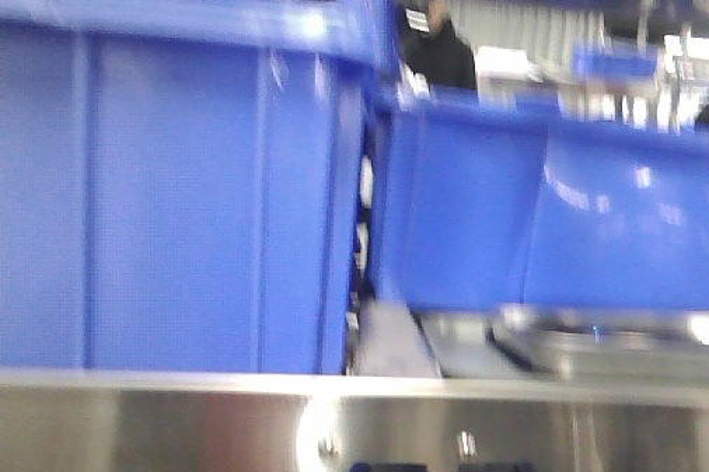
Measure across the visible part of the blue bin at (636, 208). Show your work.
Actual size ≈ 15.3 cm
Opposite edges: (626, 307), (644, 130)
Size in the image = √((644 − 626)² + (307 − 130)²) = 178 px
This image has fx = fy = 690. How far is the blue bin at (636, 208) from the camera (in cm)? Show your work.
Depth = focal length × actual size ÷ size in the image = 690 × 15.3 ÷ 178 = 59.3 cm
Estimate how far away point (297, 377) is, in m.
0.278
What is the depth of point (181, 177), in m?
0.294
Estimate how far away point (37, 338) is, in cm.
30.1
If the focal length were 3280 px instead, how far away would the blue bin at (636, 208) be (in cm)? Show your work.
Depth = focal length × actual size ÷ size in the image = 3280 × 15.3 ÷ 178 = 281.9 cm
